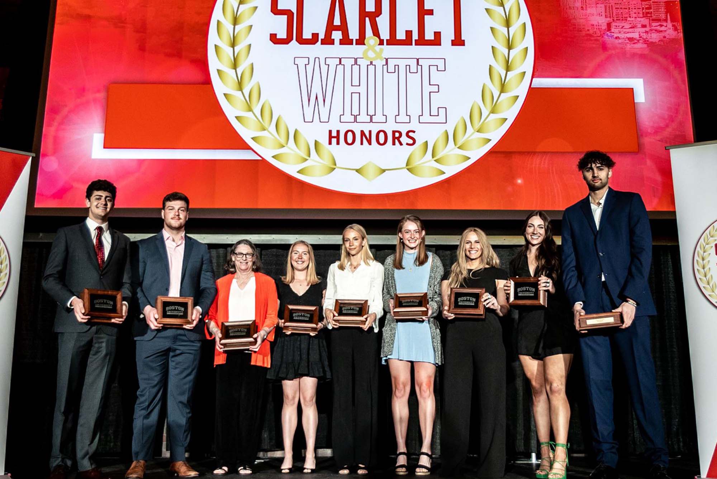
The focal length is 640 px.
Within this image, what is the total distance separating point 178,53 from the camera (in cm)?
501

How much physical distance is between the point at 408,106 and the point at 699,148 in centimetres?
205

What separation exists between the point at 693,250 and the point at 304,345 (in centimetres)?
244

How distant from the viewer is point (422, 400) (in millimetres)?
4004

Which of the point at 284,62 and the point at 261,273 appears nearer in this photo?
the point at 261,273

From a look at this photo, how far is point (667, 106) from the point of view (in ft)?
16.3

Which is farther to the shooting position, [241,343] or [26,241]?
[26,241]

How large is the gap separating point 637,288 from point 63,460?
137 inches

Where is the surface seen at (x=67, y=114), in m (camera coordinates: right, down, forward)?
(-2.20, -0.95, 4.88)

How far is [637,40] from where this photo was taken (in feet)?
16.6

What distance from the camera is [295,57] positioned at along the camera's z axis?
5051mm

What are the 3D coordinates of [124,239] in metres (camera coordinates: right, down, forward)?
(-1.50, 0.00, 4.14)

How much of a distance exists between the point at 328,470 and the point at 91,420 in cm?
149

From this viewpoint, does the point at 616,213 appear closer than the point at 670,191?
Yes

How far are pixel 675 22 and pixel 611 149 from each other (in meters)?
1.24

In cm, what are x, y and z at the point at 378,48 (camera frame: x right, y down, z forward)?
(15, -150, 508)

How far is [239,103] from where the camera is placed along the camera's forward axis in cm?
496

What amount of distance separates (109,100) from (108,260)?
154 centimetres

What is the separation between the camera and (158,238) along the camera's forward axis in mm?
4121

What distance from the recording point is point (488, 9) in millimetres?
5164

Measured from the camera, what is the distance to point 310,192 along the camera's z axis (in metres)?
4.84
